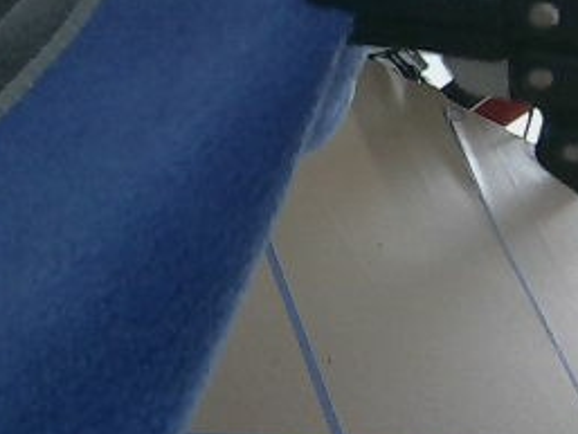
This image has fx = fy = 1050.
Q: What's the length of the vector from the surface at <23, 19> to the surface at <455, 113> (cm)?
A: I get 97.4 centimeters.
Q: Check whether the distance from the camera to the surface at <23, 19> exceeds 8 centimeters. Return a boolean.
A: True
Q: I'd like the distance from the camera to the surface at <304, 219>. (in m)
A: Approximately 0.749 meters.
